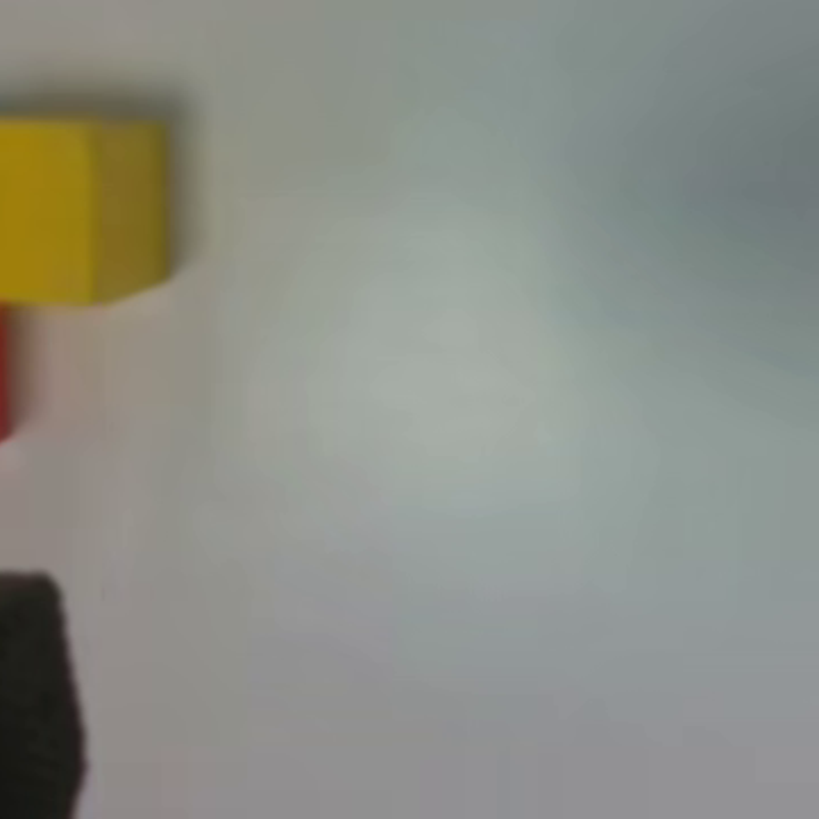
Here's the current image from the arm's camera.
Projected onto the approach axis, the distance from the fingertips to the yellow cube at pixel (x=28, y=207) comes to 173mm.
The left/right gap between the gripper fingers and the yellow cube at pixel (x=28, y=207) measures 103mm to the left.
